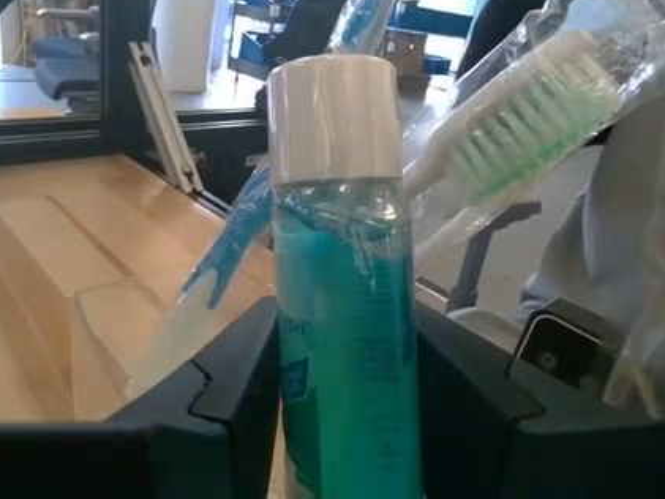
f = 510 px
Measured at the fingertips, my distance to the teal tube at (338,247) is 0.032 m.
